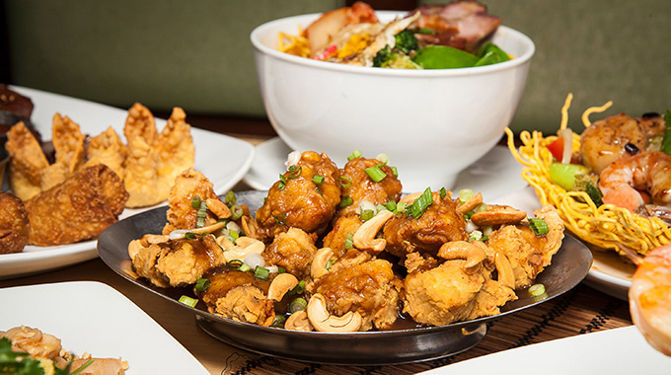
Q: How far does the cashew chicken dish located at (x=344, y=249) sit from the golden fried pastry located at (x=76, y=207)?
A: About 185 millimetres apart.
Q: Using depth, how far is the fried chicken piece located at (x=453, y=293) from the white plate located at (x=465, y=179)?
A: I get 284 millimetres.
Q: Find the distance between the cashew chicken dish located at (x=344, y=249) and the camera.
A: Roughly 539 millimetres.
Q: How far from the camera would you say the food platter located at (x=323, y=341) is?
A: It's roughly 509 millimetres from the lens.
